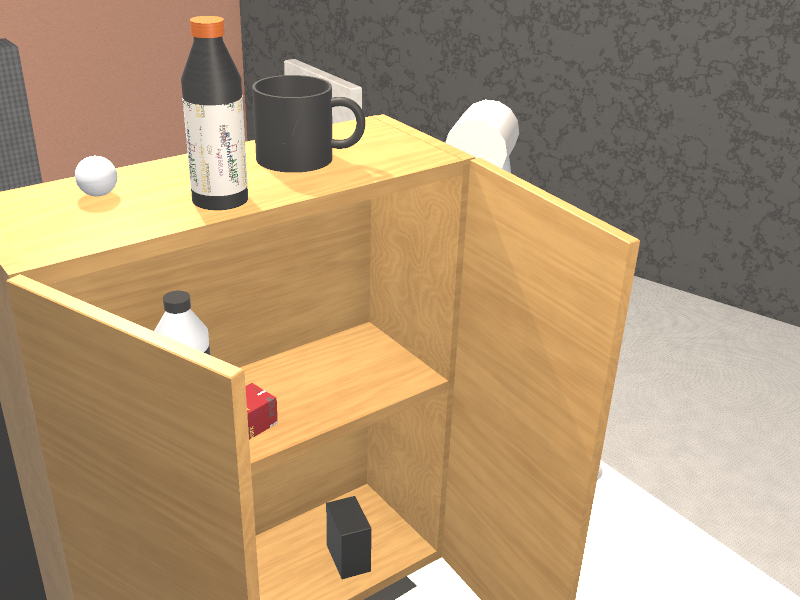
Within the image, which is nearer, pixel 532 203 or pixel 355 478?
pixel 532 203

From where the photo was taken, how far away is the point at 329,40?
4.380 m

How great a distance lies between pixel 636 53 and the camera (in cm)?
352.4

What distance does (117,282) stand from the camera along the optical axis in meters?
1.013

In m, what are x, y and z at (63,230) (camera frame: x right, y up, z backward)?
(-0.309, 0.064, -0.824)

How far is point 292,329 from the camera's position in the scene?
1.200 meters

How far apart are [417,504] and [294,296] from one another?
37.3cm

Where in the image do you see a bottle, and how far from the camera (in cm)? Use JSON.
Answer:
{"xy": [214, 119], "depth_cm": 82.8}

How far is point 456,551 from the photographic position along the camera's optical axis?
1.277m

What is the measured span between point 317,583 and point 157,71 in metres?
3.575

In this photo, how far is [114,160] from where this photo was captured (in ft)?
14.027

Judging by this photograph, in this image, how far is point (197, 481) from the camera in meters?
0.706

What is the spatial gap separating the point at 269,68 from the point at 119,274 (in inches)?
152.51

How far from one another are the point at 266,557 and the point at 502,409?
444 mm

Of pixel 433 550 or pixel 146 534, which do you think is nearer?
pixel 146 534

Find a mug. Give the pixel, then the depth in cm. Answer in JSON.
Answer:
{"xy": [298, 123], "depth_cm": 93.7}

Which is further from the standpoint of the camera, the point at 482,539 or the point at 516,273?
the point at 482,539

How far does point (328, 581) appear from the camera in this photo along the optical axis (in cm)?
125.4

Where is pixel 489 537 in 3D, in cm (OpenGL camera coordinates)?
(11.8, -31.4, -118.9)
